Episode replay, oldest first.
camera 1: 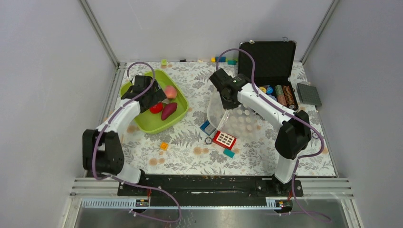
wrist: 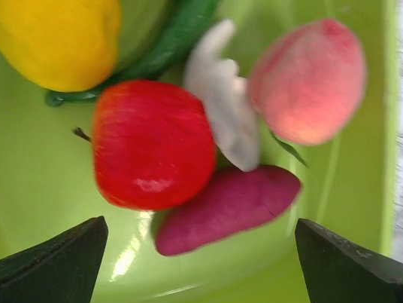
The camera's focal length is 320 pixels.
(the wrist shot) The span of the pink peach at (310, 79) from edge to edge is 2.7 inches.
